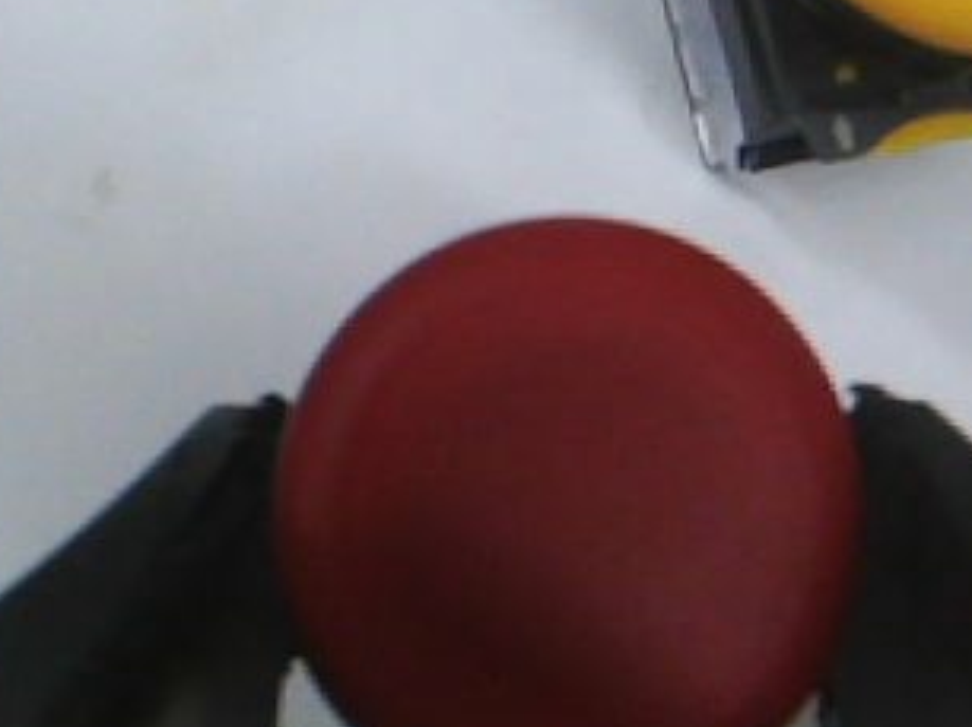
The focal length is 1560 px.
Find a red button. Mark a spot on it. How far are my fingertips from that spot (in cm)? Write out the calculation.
Where the fingertips would meet: at (559, 596), depth ≈ 11.6 cm
Red button: at (573, 468), depth ≈ 9.9 cm
Forward = object depth - fingertip depth = 9.9 - 11.6 = -1.7 cm
Right of the fingertips ≈ 0.1 cm
Down from the fingertips ≈ -1.3 cm
Straight-line distance = √(forward² + right² + down²) = √((-1.7)² + 0.1² + (-1.3)²) = 2.1 cm
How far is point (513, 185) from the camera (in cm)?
17.6
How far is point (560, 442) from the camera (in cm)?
9.9
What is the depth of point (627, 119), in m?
0.18
